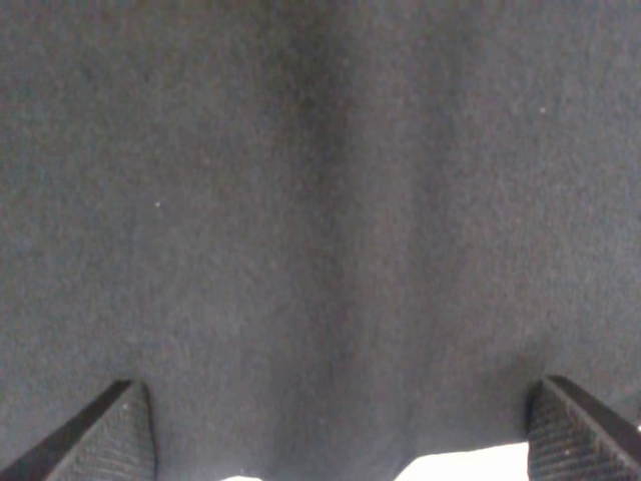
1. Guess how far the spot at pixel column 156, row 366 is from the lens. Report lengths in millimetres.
113 millimetres.
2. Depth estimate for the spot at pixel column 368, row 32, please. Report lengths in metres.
0.083 metres.
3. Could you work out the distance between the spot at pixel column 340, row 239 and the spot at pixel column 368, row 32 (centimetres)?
3.4 centimetres.
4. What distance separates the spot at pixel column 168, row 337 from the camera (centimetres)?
11.0 centimetres.
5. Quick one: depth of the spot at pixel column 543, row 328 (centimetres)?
11.3 centimetres.
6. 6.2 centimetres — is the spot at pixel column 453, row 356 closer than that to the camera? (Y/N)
N.
